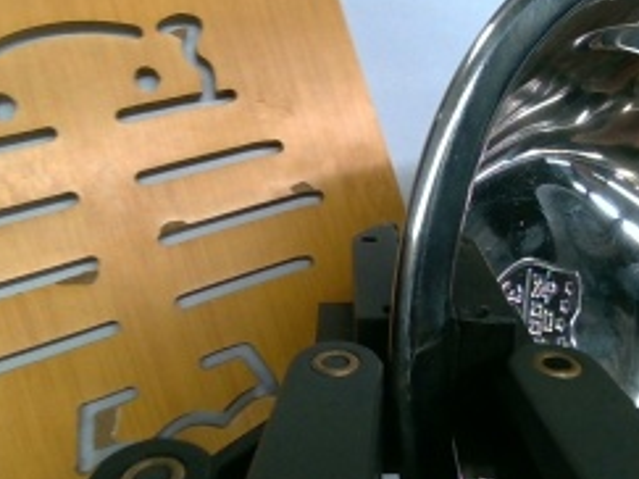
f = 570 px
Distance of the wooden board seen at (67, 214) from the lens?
In camera coordinates, the wooden board seen at (67, 214) has a depth of 0.13 m.

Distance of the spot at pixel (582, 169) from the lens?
In camera coordinates, the spot at pixel (582, 169) has a depth of 0.15 m.

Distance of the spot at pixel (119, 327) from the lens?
In camera coordinates, the spot at pixel (119, 327) has a depth of 0.13 m.

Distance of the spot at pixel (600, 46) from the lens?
In camera coordinates, the spot at pixel (600, 46) has a depth of 0.12 m.

